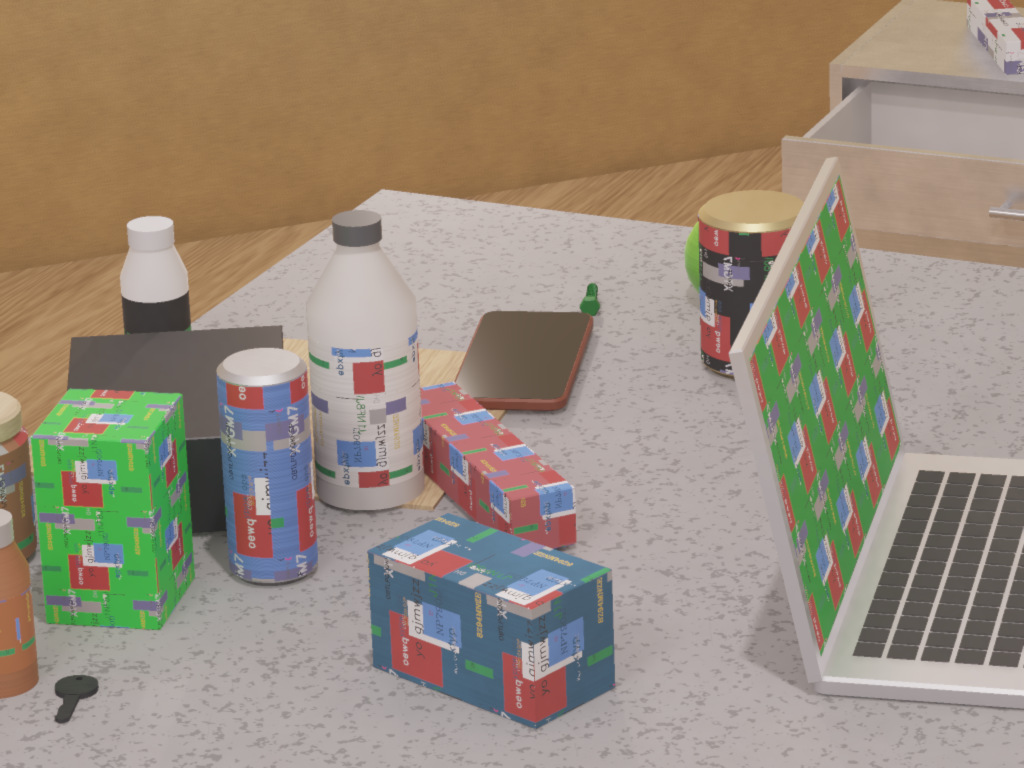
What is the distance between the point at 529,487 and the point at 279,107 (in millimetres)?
3306

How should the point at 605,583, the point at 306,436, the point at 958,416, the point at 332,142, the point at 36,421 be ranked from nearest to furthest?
the point at 605,583
the point at 306,436
the point at 958,416
the point at 36,421
the point at 332,142

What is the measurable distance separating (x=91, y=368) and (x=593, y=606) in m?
0.472

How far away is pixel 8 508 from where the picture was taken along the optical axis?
96.78 inches

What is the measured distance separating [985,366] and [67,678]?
28.03 inches

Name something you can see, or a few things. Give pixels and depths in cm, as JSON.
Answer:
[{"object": "can", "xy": [267, 466], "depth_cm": 241.1}]

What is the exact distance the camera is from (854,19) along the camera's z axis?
601.2 cm

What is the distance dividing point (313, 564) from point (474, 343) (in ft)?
1.162

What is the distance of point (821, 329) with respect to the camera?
2396mm

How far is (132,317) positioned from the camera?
2.700 m

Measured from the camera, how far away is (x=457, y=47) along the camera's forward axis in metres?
5.792

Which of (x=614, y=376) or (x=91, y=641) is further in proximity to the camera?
(x=614, y=376)

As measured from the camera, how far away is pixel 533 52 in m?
5.839

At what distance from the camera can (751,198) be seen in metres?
2.721

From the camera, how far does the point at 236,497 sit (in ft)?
7.960

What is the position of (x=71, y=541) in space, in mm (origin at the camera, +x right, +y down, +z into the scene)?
(-254, 91, 2382)

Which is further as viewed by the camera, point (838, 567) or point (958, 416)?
point (958, 416)

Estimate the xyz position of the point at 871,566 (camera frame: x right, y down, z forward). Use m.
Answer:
(0.210, 0.107, 2.412)
